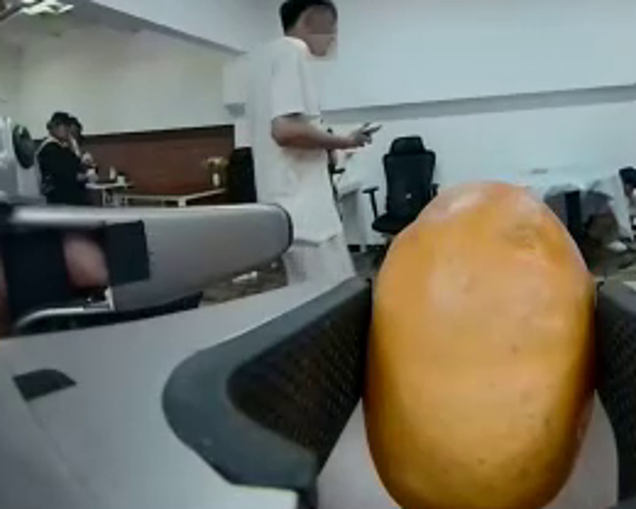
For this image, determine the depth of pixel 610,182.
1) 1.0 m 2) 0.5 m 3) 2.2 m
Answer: 3
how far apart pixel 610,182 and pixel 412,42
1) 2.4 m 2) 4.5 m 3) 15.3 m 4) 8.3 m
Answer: 1
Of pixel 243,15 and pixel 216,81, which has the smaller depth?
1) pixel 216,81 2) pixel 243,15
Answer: 2
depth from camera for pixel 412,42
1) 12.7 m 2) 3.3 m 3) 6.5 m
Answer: 2
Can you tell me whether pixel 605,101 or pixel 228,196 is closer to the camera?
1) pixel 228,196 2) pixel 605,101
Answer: 2
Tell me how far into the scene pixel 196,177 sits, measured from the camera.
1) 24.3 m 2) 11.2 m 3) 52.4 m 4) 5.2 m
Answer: 4
